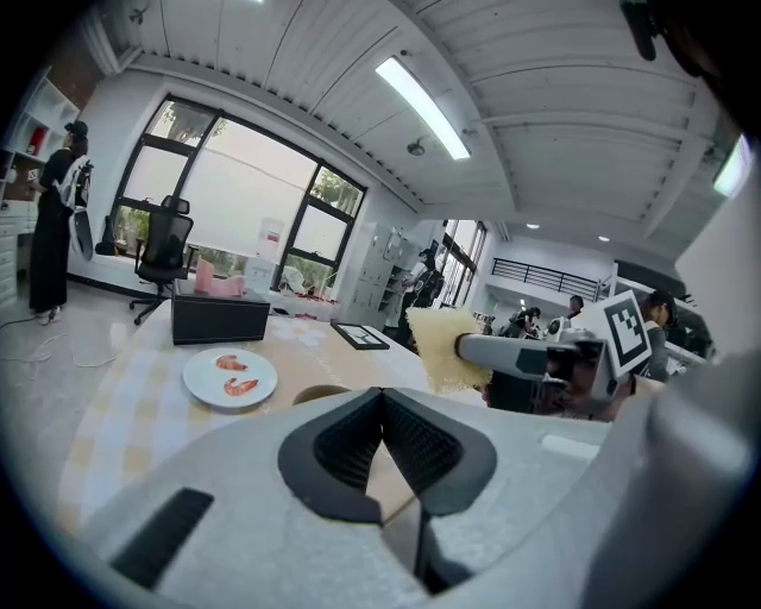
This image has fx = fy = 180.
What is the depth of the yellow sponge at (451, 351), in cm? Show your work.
Physical size ≈ 7.7 cm
Edge pixels: (438, 309), (463, 389)
Apparent size = √((463 - 438)² + (389 - 309)²) = 84 px
Depth = focal length × physical size / apparent size = 180 × 7.7 / 84 = 16.5 cm
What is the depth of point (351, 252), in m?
2.996
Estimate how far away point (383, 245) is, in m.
2.862
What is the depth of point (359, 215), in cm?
307.6
